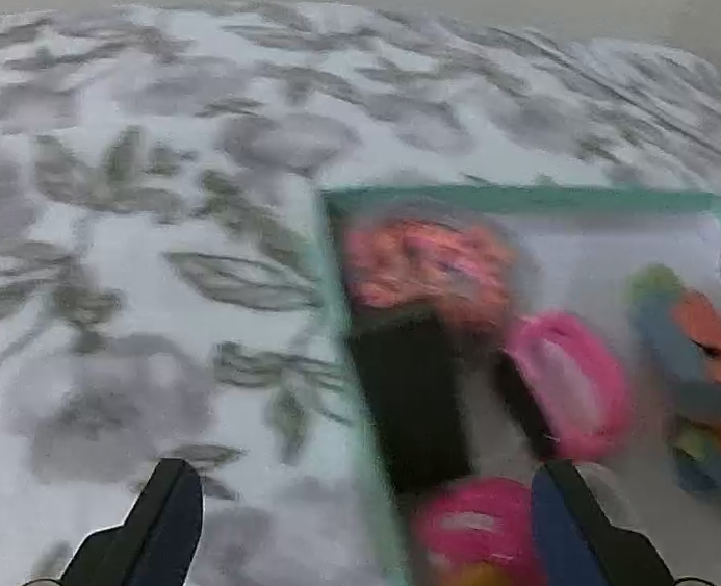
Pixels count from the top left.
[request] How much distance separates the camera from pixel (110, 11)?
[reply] About 37.3 centimetres.
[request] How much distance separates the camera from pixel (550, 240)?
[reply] About 29.5 centimetres.
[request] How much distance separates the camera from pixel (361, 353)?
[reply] About 17.2 centimetres.
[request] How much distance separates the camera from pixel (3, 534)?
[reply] About 17.1 centimetres.
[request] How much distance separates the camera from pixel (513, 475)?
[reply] About 21.5 centimetres.
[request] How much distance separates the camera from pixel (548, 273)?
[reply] About 28.1 centimetres.
